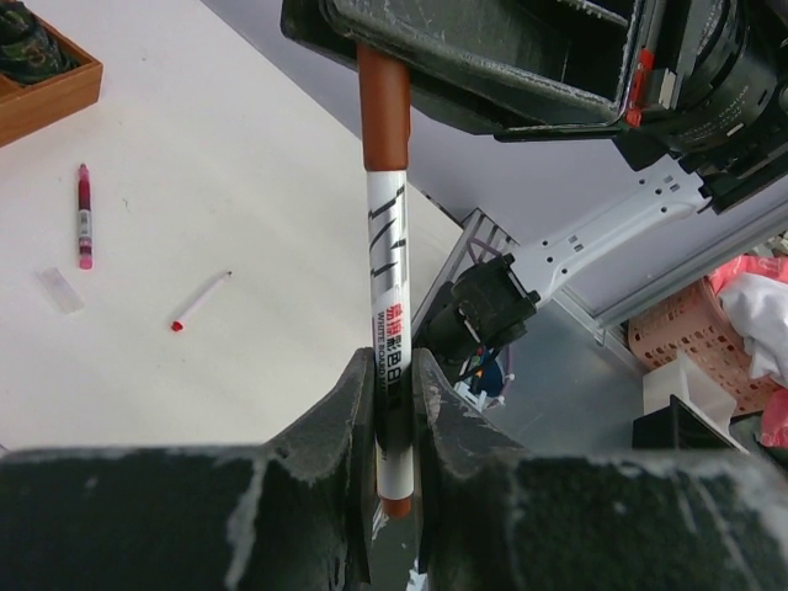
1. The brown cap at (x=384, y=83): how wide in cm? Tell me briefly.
My estimate is 1.1 cm.
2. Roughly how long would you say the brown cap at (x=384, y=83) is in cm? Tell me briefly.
I'd guess 2.5 cm.
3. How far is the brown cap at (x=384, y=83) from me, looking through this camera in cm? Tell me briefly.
Estimated at 10.5 cm.
